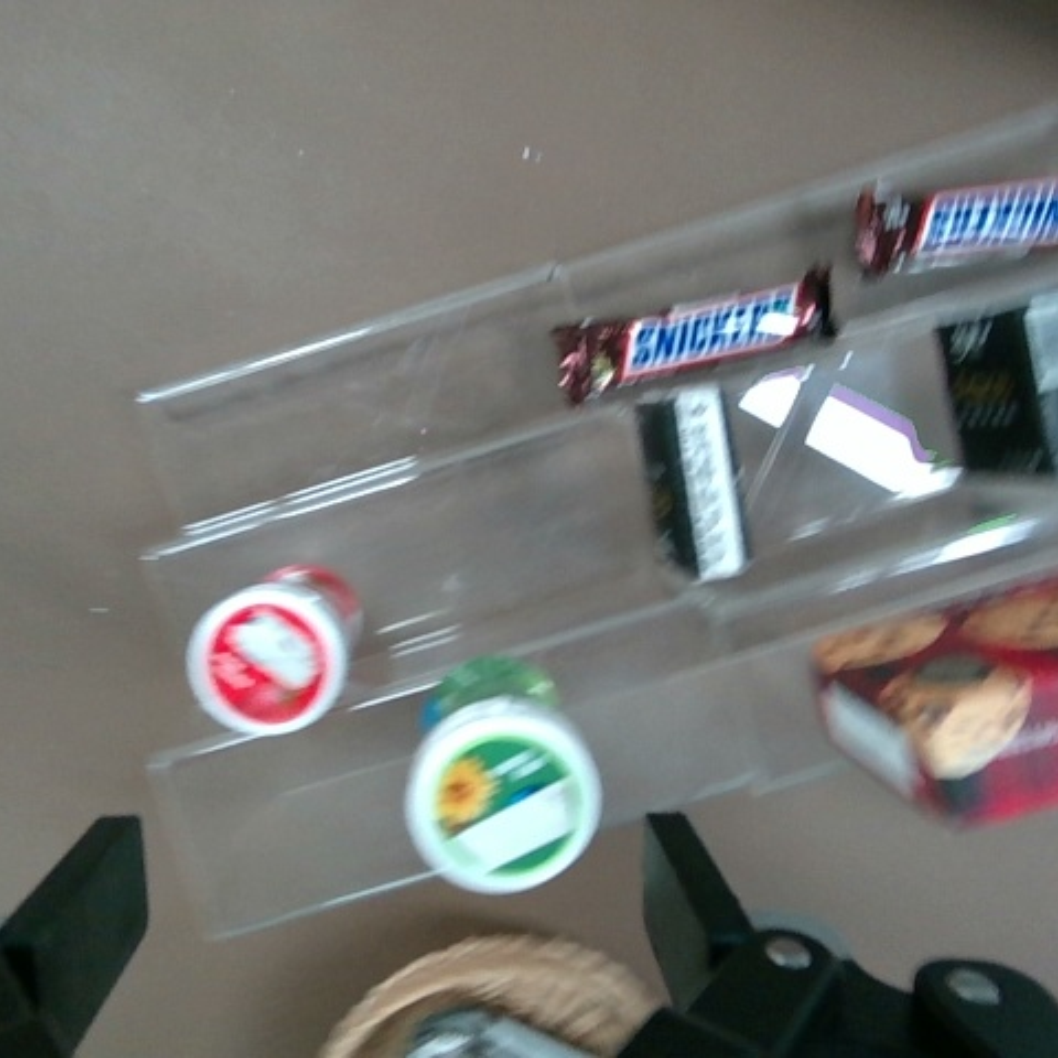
<question>For my lab report, what is the width of the white lid at pixel <516, 816>?
a. 5.8 centimetres
b. 32.3 centimetres
c. 10.3 centimetres
d. 18.2 centimetres</question>
<answer>a. 5.8 centimetres</answer>
<question>Quick one: depth of the white lid at pixel <516, 816>?
a. 7.6 centimetres
b. 13.8 centimetres
c. 25.1 centimetres</question>
<answer>c. 25.1 centimetres</answer>
